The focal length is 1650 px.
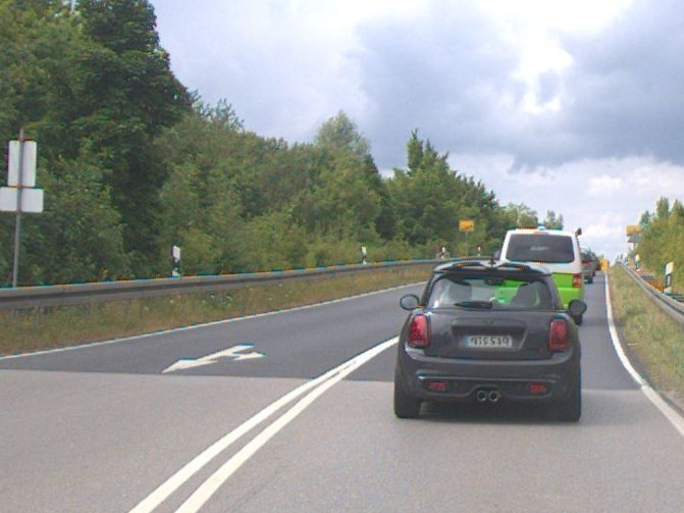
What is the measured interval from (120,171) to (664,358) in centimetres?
1827

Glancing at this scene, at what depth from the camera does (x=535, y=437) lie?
45.2ft

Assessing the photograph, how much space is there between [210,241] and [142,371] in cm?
2190

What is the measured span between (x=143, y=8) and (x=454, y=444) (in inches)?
1006

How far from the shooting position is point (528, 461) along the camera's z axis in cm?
1214

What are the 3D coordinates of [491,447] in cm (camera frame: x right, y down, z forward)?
(119, 146, 1313)

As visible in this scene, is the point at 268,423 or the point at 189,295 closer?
the point at 268,423

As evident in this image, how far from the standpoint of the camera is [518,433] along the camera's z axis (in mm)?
14019

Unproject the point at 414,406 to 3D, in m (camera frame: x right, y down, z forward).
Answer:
(0.64, 1.27, 14.69)

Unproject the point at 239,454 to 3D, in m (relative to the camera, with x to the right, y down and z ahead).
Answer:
(-0.76, 1.41, 12.49)

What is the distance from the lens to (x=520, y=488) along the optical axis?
10741mm

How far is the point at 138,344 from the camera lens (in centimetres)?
2456

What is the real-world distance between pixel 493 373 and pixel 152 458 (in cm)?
344

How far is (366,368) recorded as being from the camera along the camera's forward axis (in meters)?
20.9

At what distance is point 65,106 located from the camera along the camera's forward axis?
3683cm

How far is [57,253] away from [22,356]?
10.5m

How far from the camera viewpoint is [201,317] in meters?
31.3

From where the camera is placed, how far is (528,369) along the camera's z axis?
14.4 m

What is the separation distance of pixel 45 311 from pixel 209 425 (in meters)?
11.9
